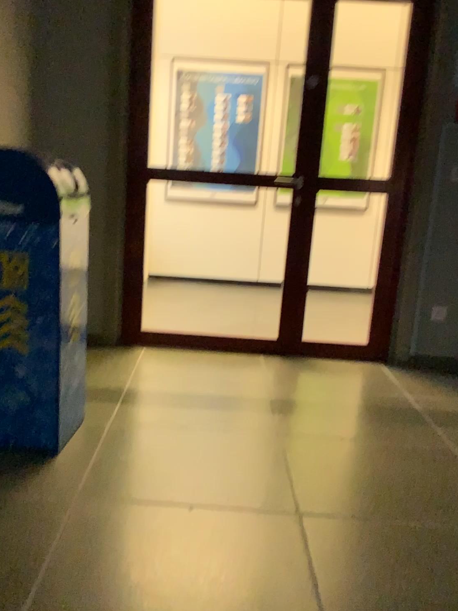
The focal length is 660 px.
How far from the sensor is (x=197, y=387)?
3.42 metres

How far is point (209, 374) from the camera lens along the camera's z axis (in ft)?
12.0

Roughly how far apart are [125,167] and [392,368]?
2.00 m

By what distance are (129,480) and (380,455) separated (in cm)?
105

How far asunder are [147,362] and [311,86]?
6.11 feet

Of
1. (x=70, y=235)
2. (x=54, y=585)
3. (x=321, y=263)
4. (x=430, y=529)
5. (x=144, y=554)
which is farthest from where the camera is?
(x=321, y=263)

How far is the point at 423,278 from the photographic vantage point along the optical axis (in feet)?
13.1

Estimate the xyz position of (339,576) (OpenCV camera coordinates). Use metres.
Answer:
(0.31, 0.75, 1.80)

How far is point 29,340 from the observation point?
2331mm

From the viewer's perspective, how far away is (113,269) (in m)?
4.05

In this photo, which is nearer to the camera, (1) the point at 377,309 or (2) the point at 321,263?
(1) the point at 377,309

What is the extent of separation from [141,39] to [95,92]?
39cm

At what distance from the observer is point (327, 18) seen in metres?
3.81

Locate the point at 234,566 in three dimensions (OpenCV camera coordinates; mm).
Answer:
(16, 724, 1798)

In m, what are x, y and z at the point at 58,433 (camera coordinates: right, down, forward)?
(-0.66, 0.49, 2.49)

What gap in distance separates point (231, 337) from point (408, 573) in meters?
2.47

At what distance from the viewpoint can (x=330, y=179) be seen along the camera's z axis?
4025mm

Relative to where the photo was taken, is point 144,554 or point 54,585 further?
point 144,554

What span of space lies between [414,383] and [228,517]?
202 centimetres

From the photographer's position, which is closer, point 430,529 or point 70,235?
point 430,529

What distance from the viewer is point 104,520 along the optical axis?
2.00 m

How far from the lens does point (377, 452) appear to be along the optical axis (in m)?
2.73

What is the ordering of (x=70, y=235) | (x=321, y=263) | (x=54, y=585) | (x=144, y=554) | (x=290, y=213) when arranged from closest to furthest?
(x=54, y=585) → (x=144, y=554) → (x=70, y=235) → (x=290, y=213) → (x=321, y=263)
